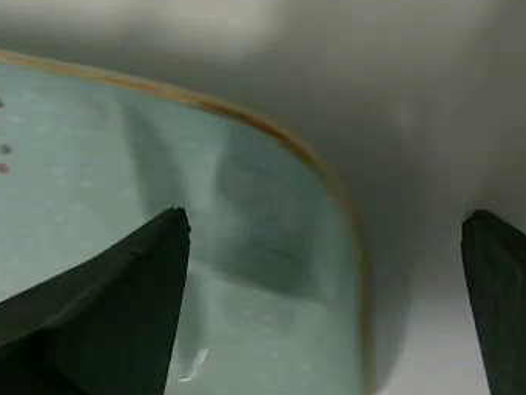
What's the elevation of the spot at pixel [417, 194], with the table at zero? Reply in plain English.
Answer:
It's 0 millimetres up.
